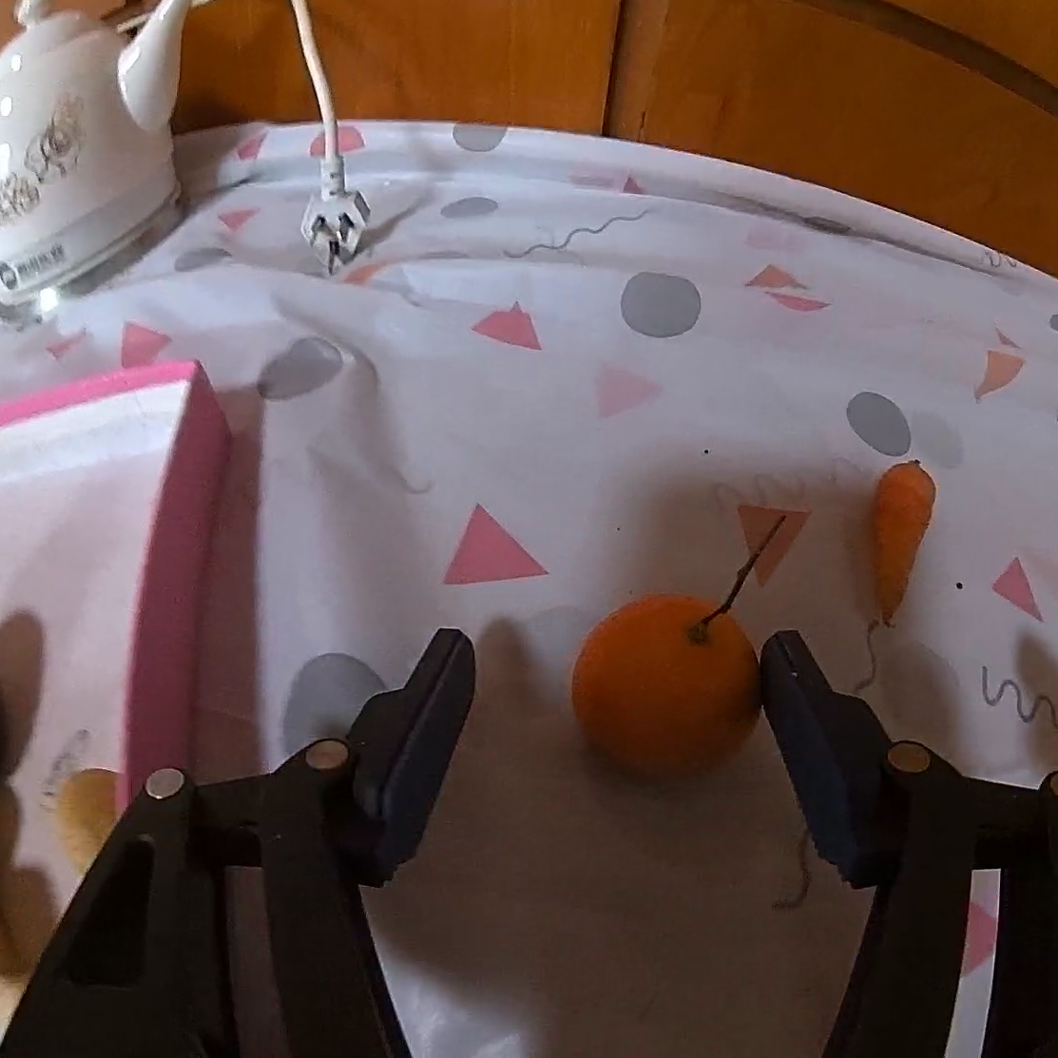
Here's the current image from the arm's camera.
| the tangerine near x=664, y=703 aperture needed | 4 cm. |
